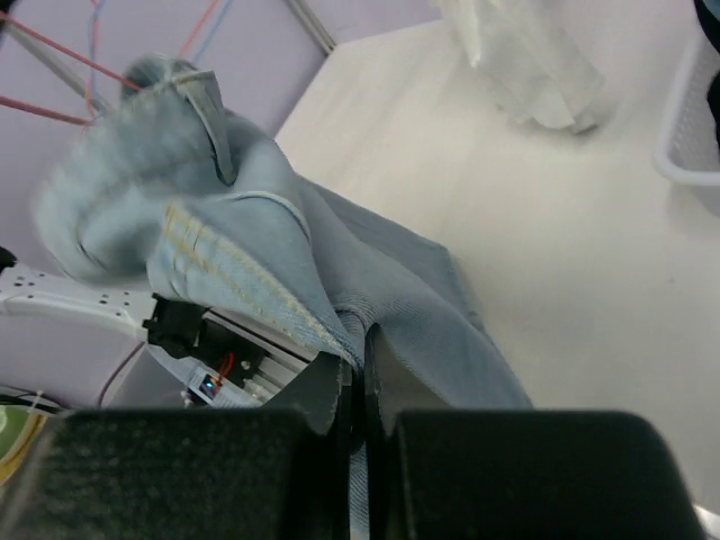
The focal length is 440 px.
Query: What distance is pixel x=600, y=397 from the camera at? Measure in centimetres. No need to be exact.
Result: 41 cm.
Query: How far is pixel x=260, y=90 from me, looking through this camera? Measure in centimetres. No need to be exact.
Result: 105 cm.
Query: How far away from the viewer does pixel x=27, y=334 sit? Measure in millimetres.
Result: 801 mm.
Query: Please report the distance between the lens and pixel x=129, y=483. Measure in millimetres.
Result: 31 mm.
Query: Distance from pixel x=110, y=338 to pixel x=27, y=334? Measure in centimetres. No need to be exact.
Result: 14 cm.
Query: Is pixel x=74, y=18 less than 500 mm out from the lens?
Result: No.
